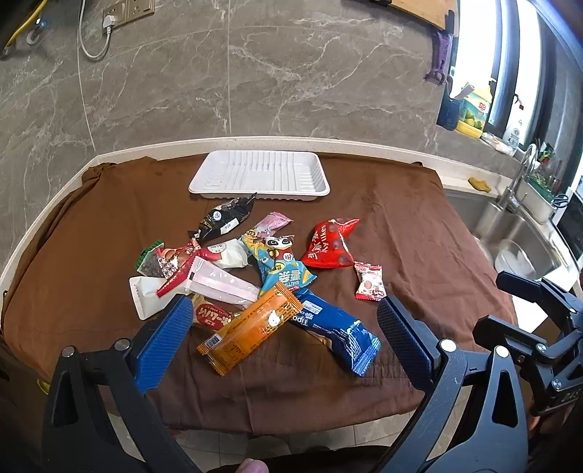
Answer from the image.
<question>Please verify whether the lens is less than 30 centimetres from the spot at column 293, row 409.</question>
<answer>Yes</answer>
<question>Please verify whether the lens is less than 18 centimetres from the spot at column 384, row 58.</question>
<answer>No</answer>
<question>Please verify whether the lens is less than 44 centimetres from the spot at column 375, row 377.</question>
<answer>Yes</answer>
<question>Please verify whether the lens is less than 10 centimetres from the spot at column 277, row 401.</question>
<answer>No</answer>
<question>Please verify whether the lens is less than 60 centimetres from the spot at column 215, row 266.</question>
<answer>Yes</answer>
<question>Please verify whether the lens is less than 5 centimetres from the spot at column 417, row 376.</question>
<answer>No</answer>
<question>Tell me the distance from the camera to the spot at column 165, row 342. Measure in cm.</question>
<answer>Approximately 7.5 centimetres</answer>
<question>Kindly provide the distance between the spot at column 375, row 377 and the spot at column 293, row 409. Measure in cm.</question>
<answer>Approximately 10.3 centimetres</answer>
